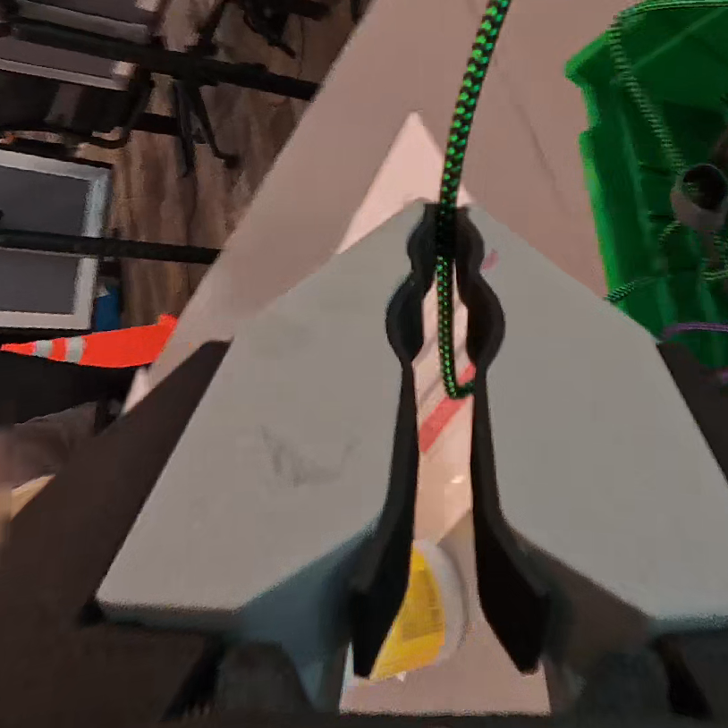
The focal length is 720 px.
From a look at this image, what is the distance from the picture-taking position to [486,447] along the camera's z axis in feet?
0.264

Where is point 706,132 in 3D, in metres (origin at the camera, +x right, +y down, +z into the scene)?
(0.167, -0.113, 0.319)

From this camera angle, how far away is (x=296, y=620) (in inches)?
2.80

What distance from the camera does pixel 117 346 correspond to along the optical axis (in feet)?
11.038

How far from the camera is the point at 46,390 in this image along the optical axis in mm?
1925

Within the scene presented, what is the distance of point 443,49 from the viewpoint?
53.2cm

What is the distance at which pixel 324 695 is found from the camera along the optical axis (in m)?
0.088

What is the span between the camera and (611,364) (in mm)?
89

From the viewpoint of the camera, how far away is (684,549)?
0.226 ft

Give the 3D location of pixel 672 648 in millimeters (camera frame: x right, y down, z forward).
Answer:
(27, 24, 62)

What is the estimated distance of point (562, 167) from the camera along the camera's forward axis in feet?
1.413
